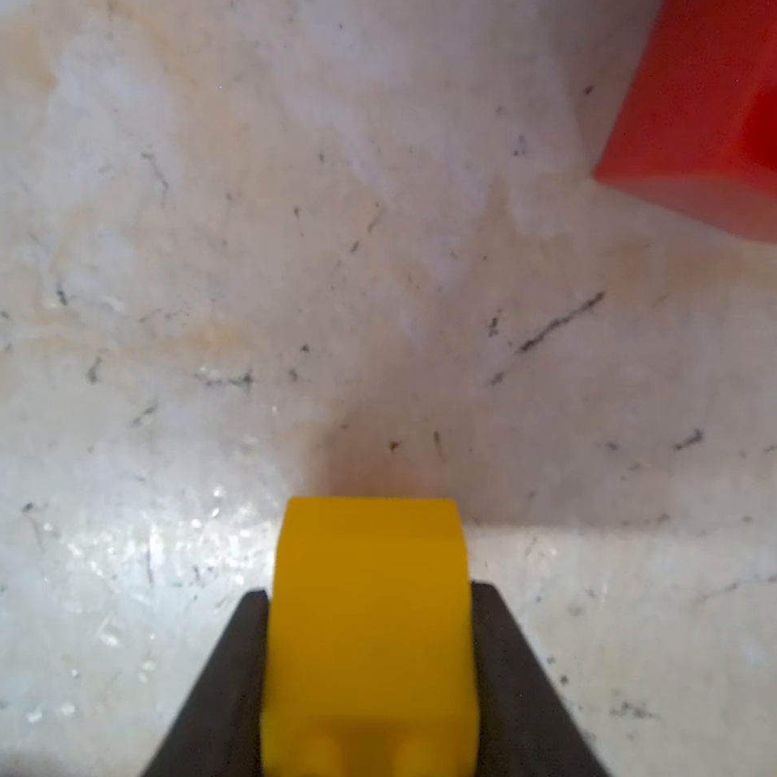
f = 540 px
pointing at the yellow brick at <371, 628>: required horizontal and vertical move
Right 1 millimetre; up 13 millimetres
